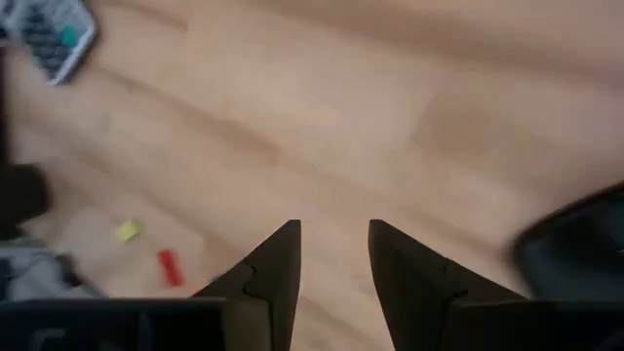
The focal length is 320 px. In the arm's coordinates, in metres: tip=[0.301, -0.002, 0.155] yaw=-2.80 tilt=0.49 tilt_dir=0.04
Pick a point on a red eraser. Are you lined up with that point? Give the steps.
Red eraser: at (172, 272)
Where the gripper would land: (416, 161)
Gap right in the picture ≈ -0.285 m
Gap up in the picture ≈ -0.163 m
Picture right, in the arm's axes = (cos(yaw), sin(yaw)) = (cos(-2.80), sin(-2.80)) = (-0.942, -0.335)
Picture up, in the arm's axes = (-sin(yaw), cos(yaw)) = (0.335, -0.942)
Move = gap right * picture right + gap up * picture up = -0.285 * (-0.942, -0.335) + (-0.163) * (0.335, -0.942) = (0.214, 0.249) m
New position = tip + move = (0.301, -0.002) + (0.214, 0.249) = (0.515, 0.247) m
Length of the move = sqrt(0.214^2 + 0.249^2) = 0.328 m
Lined up (within 0.02 m)? 0.328 >= 0.02, so no
